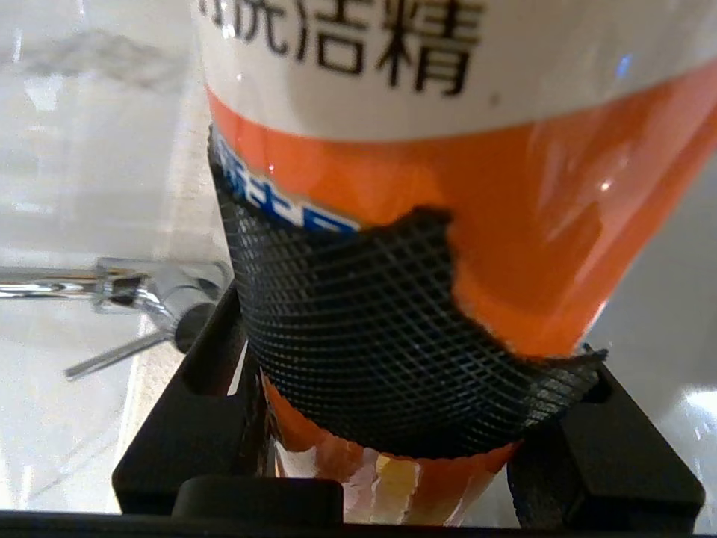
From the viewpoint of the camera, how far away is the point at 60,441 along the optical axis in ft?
1.496

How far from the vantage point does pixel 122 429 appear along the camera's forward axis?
1.626 feet

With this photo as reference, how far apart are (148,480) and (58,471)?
50.7cm

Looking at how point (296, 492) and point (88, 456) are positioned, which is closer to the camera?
point (296, 492)

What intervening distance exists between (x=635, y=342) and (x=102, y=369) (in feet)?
1.566

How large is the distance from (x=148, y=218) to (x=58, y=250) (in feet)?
0.254

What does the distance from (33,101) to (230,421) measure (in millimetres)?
379

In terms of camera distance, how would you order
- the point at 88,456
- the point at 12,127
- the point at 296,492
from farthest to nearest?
the point at 88,456 → the point at 12,127 → the point at 296,492

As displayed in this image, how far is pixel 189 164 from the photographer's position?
1.436 feet

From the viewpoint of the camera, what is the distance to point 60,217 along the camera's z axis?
387mm

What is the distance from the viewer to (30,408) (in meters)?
0.427

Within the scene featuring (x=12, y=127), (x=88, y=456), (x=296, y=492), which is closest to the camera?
(x=296, y=492)

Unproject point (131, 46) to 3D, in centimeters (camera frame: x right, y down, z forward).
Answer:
(-18.2, -17.8, 38.2)

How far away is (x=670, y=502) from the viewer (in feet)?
0.239

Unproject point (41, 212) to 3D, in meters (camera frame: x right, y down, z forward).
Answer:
(-0.255, -0.045, 0.377)

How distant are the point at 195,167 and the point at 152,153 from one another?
1.53 inches

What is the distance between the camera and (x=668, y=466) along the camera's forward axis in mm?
78

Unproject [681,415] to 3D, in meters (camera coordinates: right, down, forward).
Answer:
(0.246, 0.111, 0.379)

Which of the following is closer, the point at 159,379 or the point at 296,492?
the point at 296,492

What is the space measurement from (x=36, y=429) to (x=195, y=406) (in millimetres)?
463

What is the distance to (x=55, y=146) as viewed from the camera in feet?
1.212

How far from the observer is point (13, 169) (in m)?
0.358

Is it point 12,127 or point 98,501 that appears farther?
point 98,501
